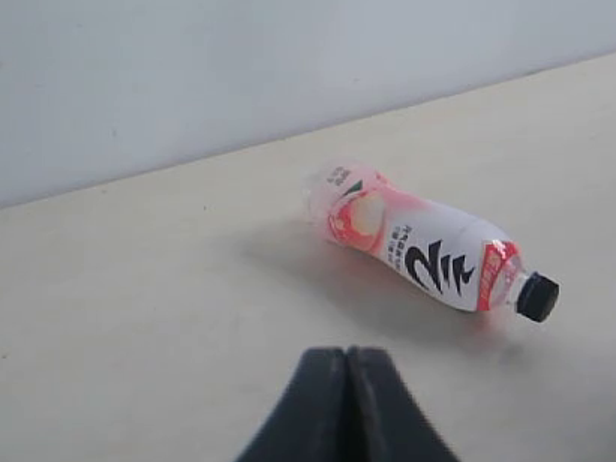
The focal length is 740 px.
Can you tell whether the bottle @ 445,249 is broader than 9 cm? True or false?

False

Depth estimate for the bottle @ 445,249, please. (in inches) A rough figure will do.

20 in

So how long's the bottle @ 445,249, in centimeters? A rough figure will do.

20 cm

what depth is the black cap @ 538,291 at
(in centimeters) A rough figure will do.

50 cm

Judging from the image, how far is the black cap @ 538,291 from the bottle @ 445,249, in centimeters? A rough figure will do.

7 cm

